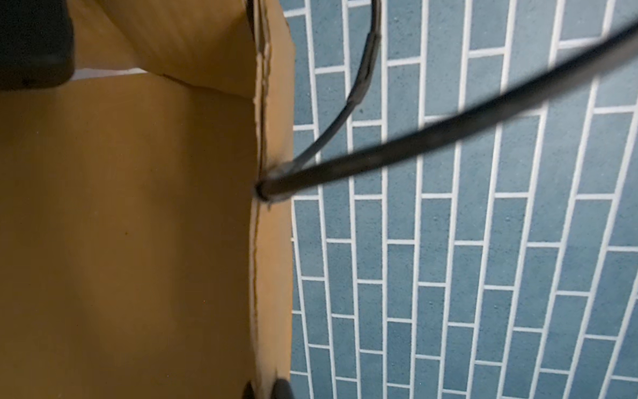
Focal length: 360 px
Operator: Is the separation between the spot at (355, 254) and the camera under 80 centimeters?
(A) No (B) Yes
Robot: (B) Yes
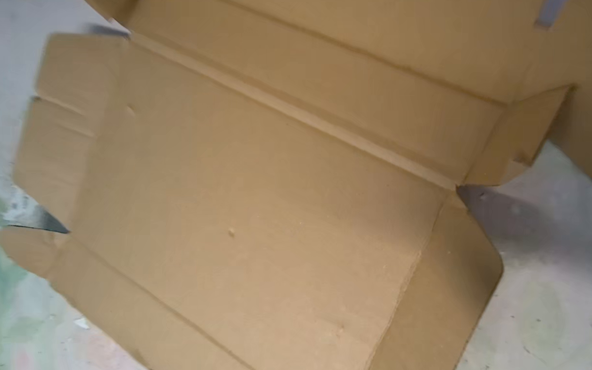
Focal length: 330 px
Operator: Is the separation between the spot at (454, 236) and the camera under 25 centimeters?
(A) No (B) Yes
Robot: (B) Yes
